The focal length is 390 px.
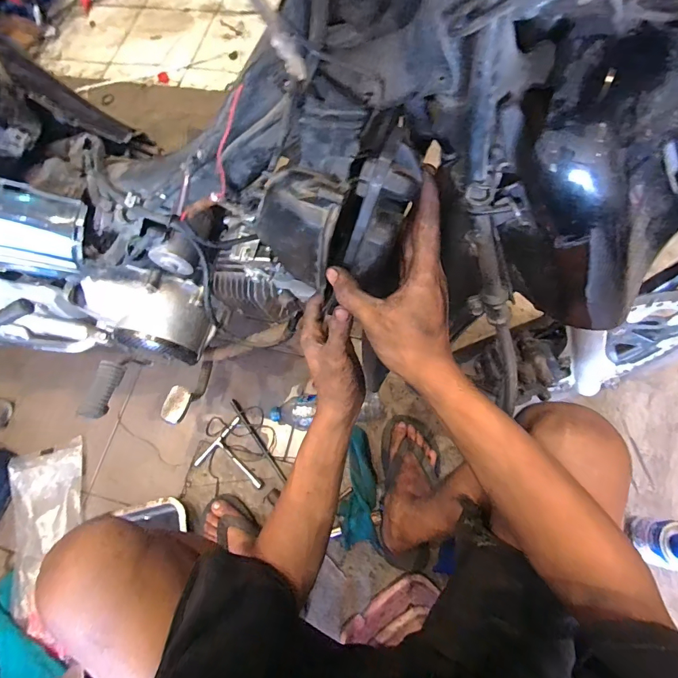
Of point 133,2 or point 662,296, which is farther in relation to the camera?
point 133,2

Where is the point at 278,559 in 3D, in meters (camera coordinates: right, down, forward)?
(-0.070, 0.253, 0.449)

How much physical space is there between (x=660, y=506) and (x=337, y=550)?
0.625 meters

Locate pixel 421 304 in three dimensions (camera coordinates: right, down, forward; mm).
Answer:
(63, -27, 301)

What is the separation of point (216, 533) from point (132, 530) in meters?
0.417

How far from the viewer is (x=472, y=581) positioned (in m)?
0.463

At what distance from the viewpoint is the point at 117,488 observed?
2.933ft

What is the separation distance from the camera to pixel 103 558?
14.49 inches

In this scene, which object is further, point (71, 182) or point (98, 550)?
point (71, 182)

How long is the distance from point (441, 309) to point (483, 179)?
0.327 ft

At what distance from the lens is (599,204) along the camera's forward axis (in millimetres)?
229

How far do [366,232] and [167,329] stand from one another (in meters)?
0.398

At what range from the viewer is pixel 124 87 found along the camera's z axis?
1.370 meters

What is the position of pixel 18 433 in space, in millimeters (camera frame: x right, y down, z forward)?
(-777, 229, 947)

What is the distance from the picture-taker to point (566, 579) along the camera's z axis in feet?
1.026

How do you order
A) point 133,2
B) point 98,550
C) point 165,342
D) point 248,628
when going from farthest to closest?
1. point 133,2
2. point 165,342
3. point 248,628
4. point 98,550

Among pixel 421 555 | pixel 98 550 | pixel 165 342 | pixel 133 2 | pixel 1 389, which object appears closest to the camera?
pixel 98 550

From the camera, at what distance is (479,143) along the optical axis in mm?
241

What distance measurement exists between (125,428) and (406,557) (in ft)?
2.287

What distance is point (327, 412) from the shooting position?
42.3 cm

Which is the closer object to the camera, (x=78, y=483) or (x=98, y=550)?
(x=98, y=550)

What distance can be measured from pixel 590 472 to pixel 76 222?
610 mm

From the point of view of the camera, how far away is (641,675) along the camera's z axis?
25.6 cm
